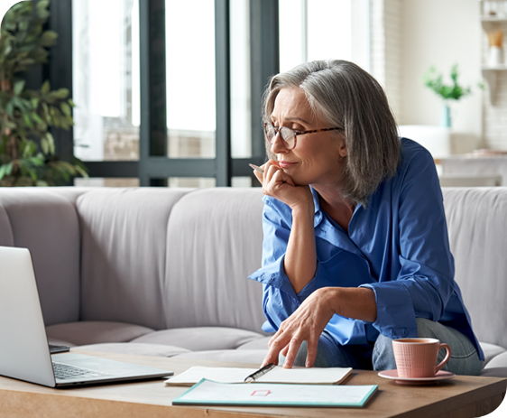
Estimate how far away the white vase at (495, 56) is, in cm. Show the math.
Endpoints: (495, 45), (495, 66)
True size ~ 18.6 cm
Size in pixels = 66 - 45 = 21 px
Focal length ~ 1220 px
Distance = focal length * true size / size in pixels = 1220 * 18.6 / 21 = 1080.6 cm
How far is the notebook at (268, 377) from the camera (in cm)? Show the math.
Endpoints: (175, 375), (350, 374)
True size ~ 33.6 cm
Size in pixels = sqrt((350 - 175)**2 + (375 - 374)**2) = 175 px
Distance = focal length * true size / size in pixels = 1220 * 33.6 / 175 = 234.2 cm
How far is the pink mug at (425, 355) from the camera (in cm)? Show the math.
Endpoints: (394, 355), (450, 355)
True size ~ 10.6 cm
Size in pixels = 450 - 394 = 56 px
Distance = focal length * true size / size in pixels = 1220 * 10.6 / 56 = 230.9 cm
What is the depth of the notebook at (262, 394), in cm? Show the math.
Endpoints: (184, 392), (373, 394)
True size ~ 33.8 cm
Size in pixels = sqrt((373 - 184)**2 + (394 - 392)**2) = 189 px
Distance = focal length * true size / size in pixels = 1220 * 33.8 / 189 = 218.2 cm
